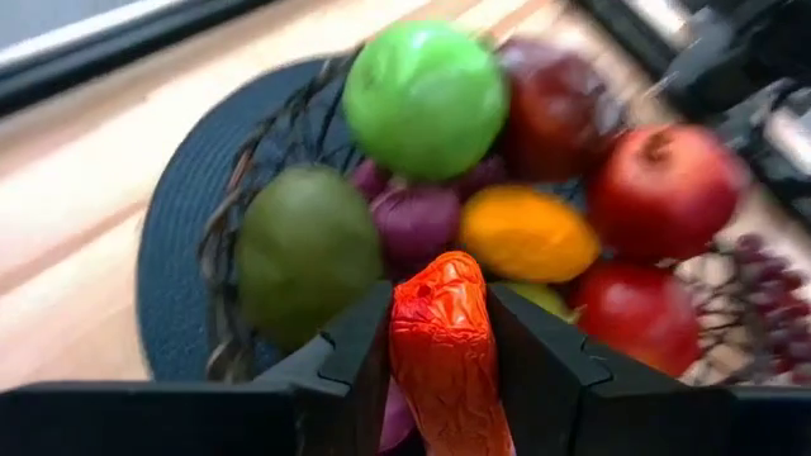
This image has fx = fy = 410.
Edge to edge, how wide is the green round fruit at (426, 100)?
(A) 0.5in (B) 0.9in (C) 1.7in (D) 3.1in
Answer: (D) 3.1in
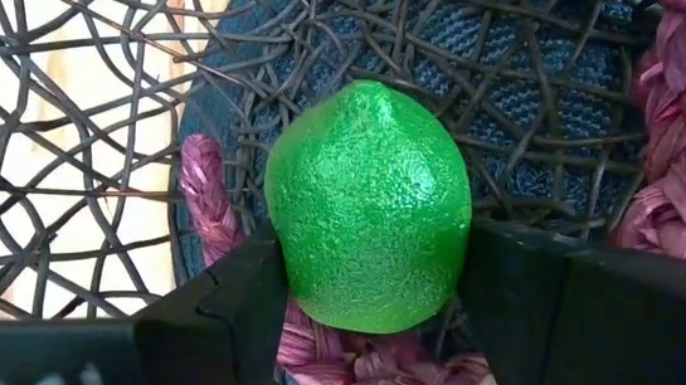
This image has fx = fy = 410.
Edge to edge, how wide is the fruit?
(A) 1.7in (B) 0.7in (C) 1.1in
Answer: (A) 1.7in
